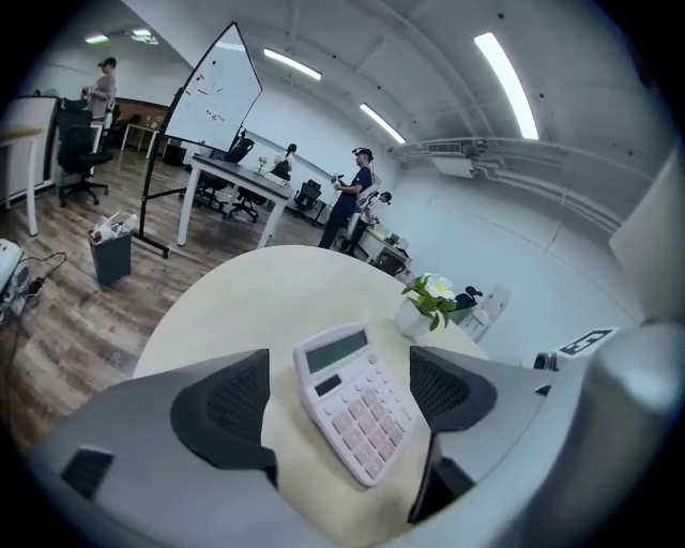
**The calculator — depth? (Unit: m) Format: JSON**
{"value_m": 0.136}

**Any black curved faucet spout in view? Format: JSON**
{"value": false}

**Estimate the camera's range to the point at (351,365). (Unit: m) Format: JSON**
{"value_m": 0.165}

**Estimate the real-world distance between the point at (374,412) and the point at (373,353). (Unit: m) Format: JSON**
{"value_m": 0.072}

